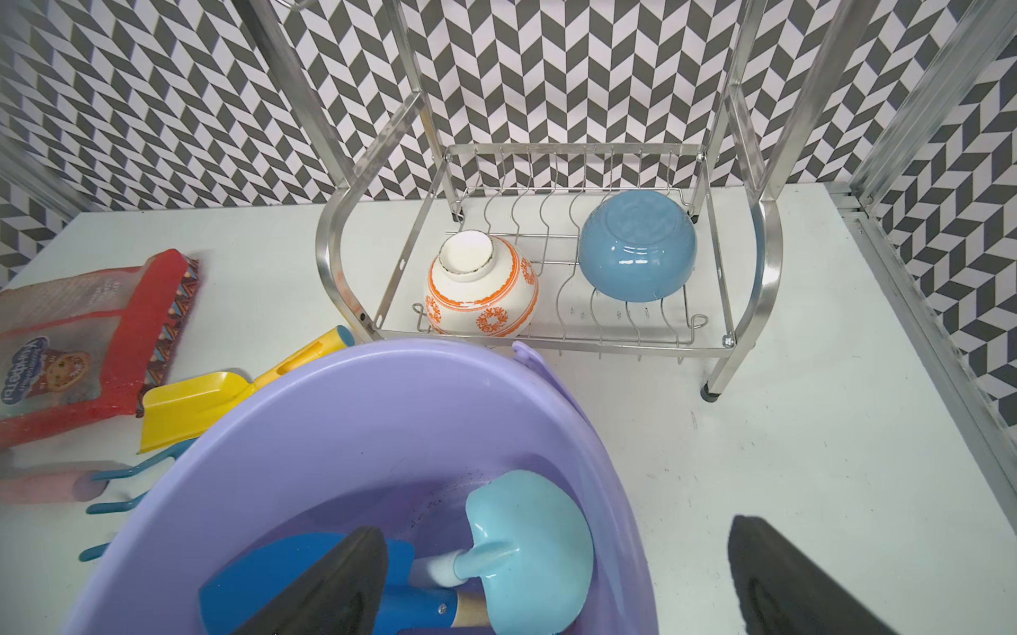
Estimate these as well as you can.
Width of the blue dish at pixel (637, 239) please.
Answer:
~102 mm.
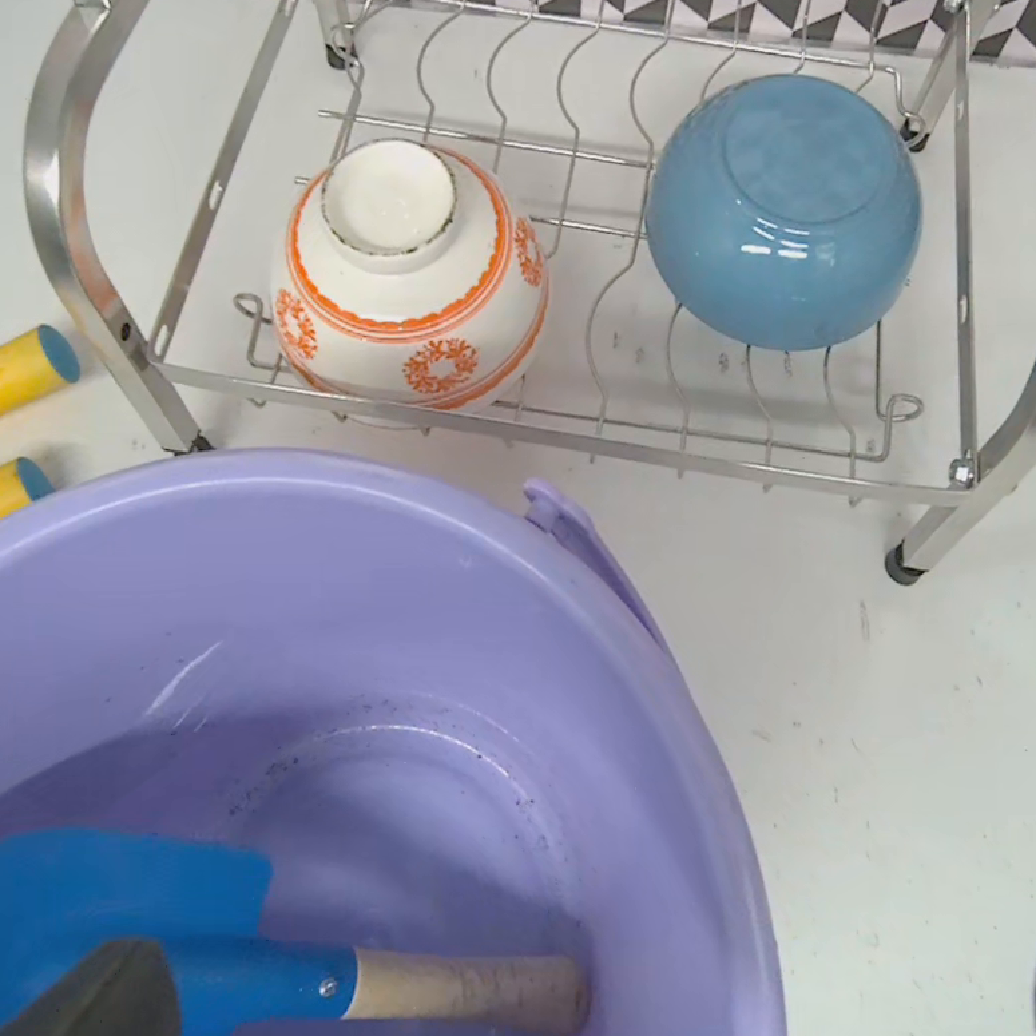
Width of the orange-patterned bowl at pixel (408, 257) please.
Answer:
~99 mm.
